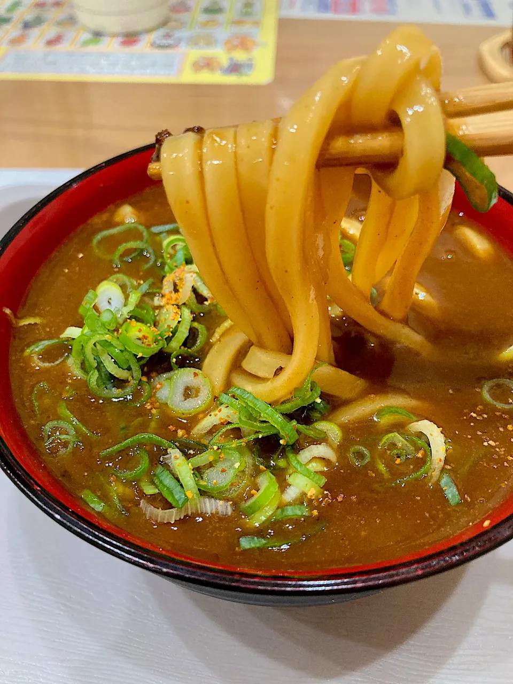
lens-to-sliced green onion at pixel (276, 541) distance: 27.4 centimetres
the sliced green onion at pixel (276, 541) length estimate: 2.8 centimetres
